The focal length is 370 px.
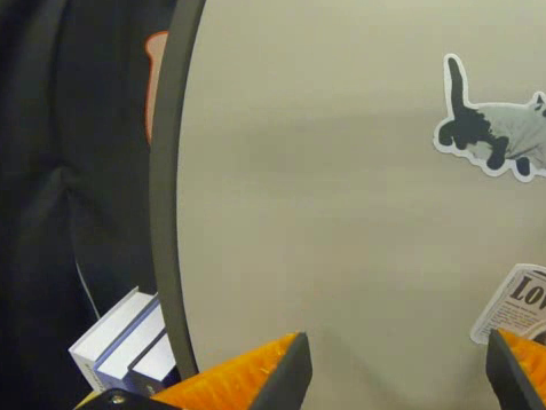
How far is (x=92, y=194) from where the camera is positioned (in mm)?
800

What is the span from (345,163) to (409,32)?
0.234ft

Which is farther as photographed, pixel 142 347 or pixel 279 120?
pixel 142 347

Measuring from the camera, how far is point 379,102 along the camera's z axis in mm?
145

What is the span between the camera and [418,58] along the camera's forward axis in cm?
13.3

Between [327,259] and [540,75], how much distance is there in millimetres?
138

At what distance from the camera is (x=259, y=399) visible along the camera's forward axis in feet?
0.34

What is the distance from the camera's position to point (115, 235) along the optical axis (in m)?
0.83

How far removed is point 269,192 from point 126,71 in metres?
0.70

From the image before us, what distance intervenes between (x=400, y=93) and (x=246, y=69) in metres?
0.07

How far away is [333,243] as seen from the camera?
0.17 m

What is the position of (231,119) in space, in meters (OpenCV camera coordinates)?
(-0.022, -0.045, 0.173)

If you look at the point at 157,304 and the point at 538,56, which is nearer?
the point at 538,56

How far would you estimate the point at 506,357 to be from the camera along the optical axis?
106mm

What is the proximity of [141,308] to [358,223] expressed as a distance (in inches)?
13.52

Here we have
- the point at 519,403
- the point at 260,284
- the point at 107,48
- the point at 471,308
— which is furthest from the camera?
the point at 107,48

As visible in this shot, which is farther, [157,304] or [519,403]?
[157,304]

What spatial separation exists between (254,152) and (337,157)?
4.0cm

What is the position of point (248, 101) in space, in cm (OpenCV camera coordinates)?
(-1.3, -5.4, 16.8)

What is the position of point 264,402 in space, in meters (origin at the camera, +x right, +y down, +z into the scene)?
(-0.009, 0.071, 0.103)

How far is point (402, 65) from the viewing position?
0.449 ft

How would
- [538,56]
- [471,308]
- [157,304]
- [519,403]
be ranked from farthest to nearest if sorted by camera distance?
[157,304] → [471,308] → [538,56] → [519,403]

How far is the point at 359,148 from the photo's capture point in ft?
0.50
